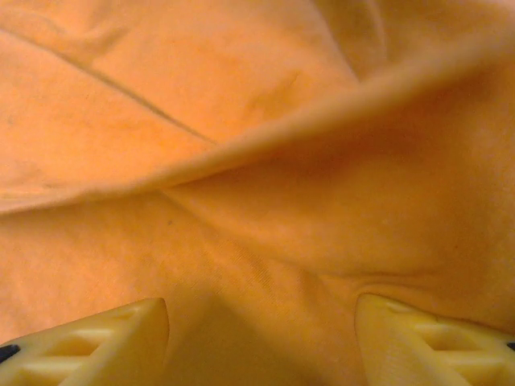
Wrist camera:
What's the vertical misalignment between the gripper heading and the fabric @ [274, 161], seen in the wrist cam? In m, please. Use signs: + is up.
0.030
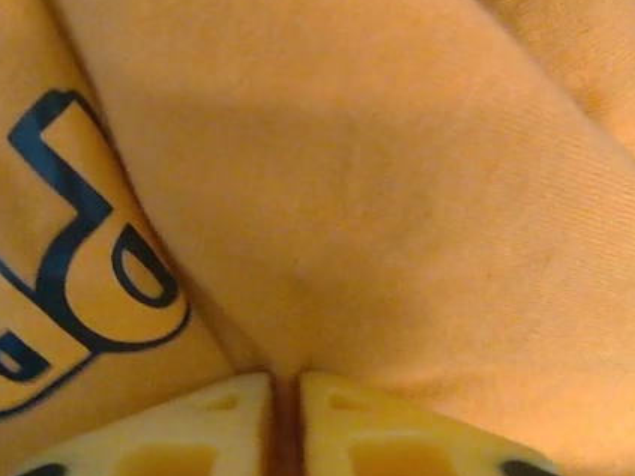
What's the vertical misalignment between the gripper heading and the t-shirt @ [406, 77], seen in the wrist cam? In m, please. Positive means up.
0.052
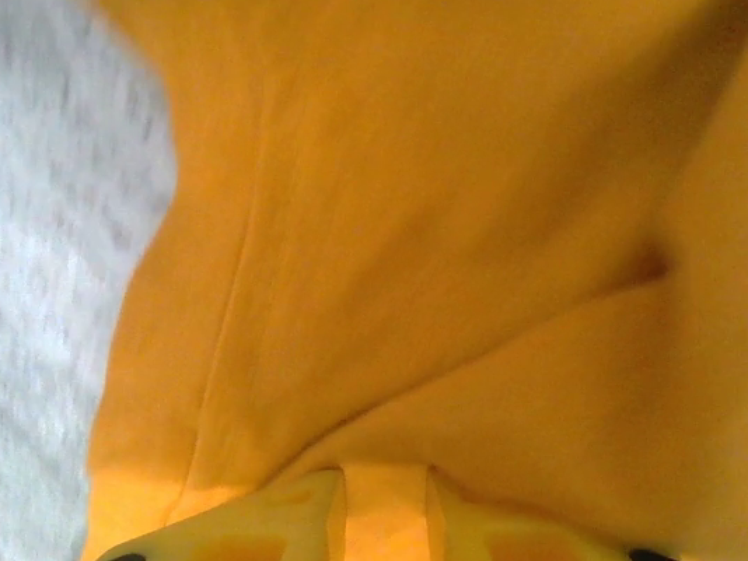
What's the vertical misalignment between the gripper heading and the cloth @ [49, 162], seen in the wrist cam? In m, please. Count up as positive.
0.052
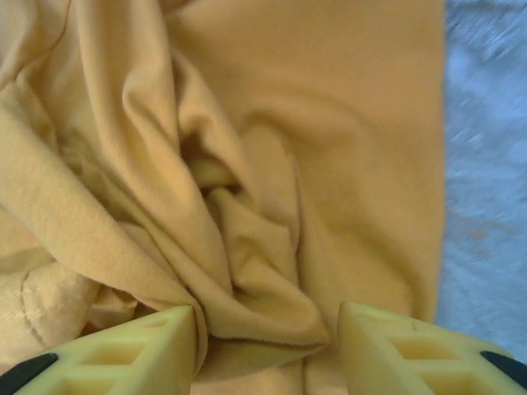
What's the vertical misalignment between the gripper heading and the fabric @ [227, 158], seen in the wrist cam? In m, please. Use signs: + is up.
0.040
